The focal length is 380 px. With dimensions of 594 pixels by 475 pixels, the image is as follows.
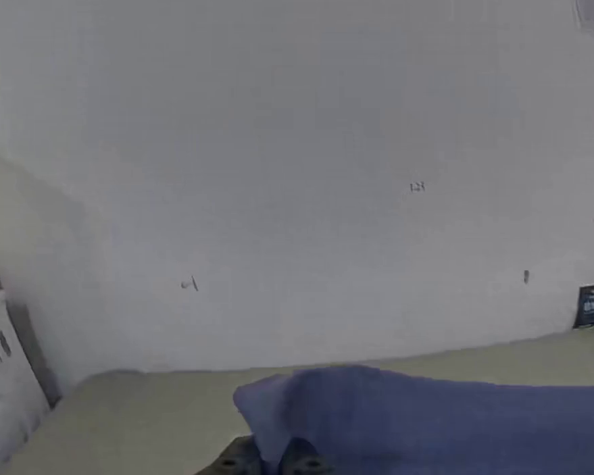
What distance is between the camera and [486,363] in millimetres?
936

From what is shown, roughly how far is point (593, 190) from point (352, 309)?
83.3cm

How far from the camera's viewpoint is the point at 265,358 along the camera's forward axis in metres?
1.094

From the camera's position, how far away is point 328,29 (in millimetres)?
871

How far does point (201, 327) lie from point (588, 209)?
122.9 cm

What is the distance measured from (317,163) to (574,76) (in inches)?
31.52

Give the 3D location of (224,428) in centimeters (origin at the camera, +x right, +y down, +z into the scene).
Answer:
(-17.2, 45.2, 82.4)

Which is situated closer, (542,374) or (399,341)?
(542,374)

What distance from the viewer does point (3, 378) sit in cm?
86.0

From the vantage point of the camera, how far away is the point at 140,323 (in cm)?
108.2

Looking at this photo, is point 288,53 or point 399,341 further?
point 399,341

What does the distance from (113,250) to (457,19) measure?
1135 millimetres

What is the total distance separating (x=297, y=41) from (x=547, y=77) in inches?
27.03

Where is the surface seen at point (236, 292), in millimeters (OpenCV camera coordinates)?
(-169, 153, 1048)

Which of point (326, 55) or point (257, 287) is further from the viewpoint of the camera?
point (257, 287)

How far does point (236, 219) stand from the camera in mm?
997

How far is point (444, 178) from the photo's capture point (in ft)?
3.130

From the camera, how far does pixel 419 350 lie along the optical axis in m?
1.071

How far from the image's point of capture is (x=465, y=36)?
860 millimetres

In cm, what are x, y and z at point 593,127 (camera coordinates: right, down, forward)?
(87.4, -35.0, 89.5)

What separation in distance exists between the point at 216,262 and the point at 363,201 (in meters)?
0.424
